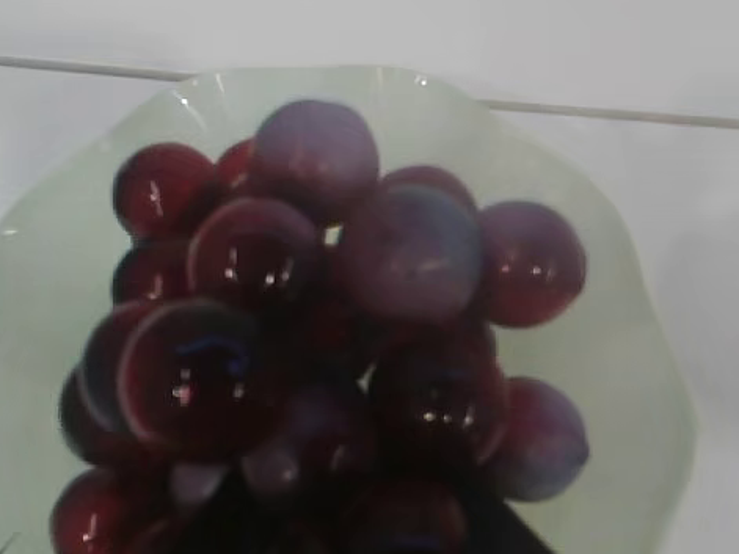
How much distance lies between pixel 211,76 and the plate at 622,385, point to point (metres)? Answer in a sentence.
=> The 3D distance between pixel 211,76 and the plate at 622,385 comes to 0.195m.
Next, the distance between pixel 198,21 and pixel 589,485. [metres] Answer in a sentence.
=> Measured in 3D, the distance from pixel 198,21 to pixel 589,485 is 0.235m.
At what distance from the camera does the plate at 622,385 appear (metres)? Answer in a sentence.
=> The depth of the plate at 622,385 is 0.280m.
Please report the distance between the lens and pixel 628,261. [metres] Answer in a sentence.
=> The estimated depth of pixel 628,261 from the camera is 0.297m.
